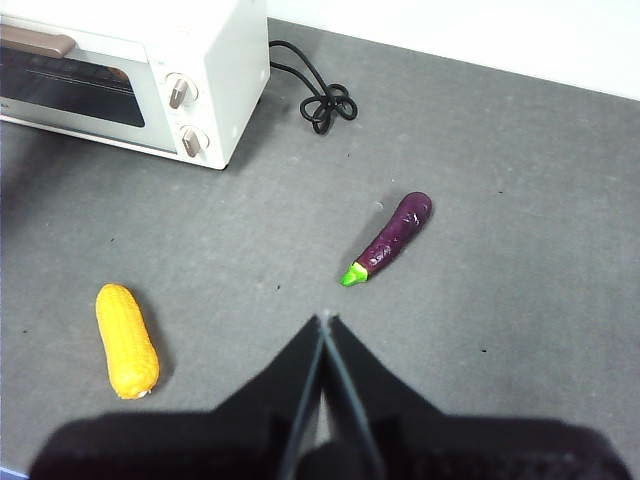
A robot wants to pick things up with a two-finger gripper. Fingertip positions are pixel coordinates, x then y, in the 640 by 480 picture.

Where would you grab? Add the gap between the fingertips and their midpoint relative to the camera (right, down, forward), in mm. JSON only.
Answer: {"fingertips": [[372, 234], [407, 256]], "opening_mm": 53, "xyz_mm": [78, 9, 571]}

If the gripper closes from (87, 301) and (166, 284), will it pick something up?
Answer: No

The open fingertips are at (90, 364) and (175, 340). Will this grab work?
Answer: Yes

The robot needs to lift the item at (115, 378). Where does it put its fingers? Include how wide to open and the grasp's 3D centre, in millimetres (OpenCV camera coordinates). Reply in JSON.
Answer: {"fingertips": [[98, 352], [158, 329]], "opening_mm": 62, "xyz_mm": [-212, 109, 481]}

